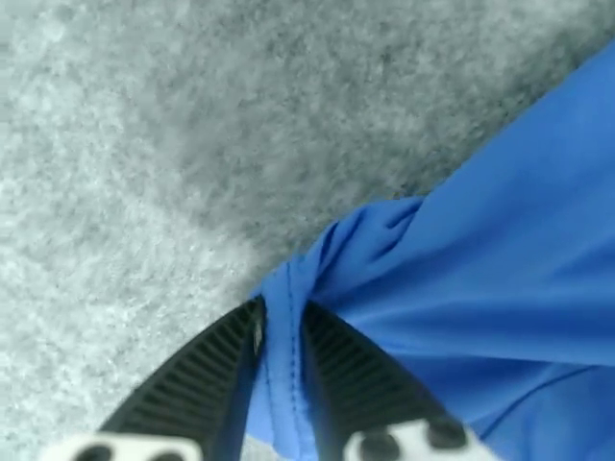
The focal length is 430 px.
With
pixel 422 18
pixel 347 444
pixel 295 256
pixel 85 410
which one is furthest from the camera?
pixel 85 410

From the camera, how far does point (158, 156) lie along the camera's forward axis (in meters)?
0.127

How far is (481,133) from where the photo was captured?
12.3cm

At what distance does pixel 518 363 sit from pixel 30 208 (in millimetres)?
154

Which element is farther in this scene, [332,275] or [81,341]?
[81,341]

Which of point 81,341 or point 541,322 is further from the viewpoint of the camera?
point 81,341

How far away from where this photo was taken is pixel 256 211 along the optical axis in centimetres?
13.2

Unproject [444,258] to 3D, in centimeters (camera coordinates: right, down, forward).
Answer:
(3.9, 0.7, 12.1)

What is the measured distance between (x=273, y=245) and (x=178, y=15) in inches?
2.70

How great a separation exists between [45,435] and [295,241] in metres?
0.126

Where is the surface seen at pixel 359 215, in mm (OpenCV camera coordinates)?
(16, -5, 125)

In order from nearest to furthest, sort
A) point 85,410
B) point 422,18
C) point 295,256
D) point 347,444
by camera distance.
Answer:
point 347,444 → point 422,18 → point 295,256 → point 85,410

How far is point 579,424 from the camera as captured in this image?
0.436 ft

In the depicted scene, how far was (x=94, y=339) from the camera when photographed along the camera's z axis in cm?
14.9

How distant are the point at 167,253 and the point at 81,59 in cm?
5.9

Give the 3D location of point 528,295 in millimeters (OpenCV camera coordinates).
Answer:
(61, 17, 120)

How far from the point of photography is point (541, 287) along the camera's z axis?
0.392 feet

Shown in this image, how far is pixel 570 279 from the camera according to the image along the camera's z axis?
0.118 meters

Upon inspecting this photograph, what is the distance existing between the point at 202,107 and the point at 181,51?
0.59 inches

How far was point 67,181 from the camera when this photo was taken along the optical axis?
0.130m

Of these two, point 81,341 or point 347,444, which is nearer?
point 347,444

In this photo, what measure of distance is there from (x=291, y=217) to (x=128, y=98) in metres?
0.057

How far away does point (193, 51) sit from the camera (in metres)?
0.117
